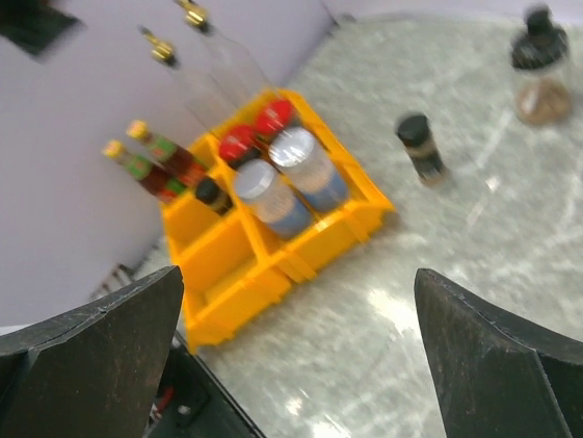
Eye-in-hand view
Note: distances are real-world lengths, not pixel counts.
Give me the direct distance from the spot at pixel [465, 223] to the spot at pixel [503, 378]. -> 45.7 centimeters
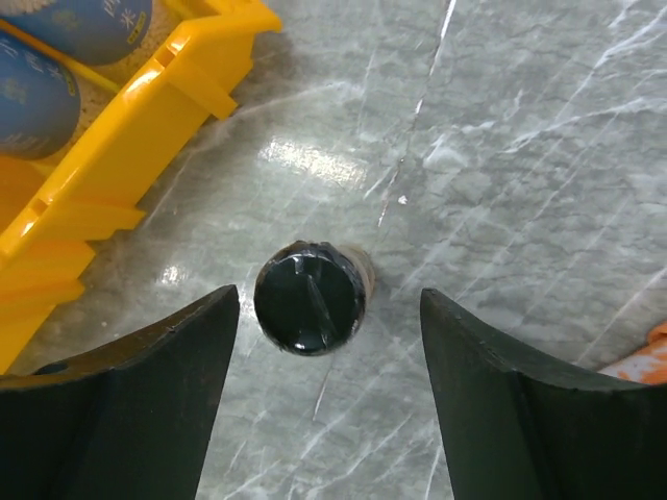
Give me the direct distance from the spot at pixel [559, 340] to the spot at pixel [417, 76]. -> 17.7 centimeters
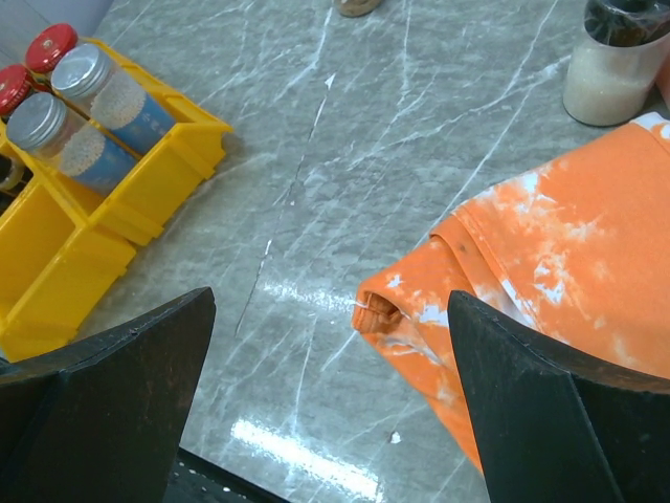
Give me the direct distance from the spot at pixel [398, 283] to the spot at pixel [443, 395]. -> 9.1 centimeters
